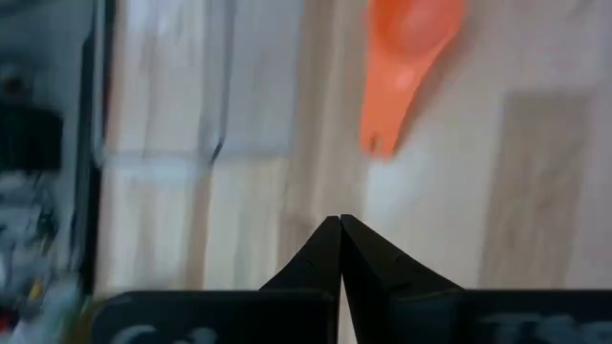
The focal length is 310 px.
To center on the orange measuring cup at (415, 25), the arm must translate right.
To be aimed dead at the orange measuring cup at (415, 25), I should move in my camera view up.
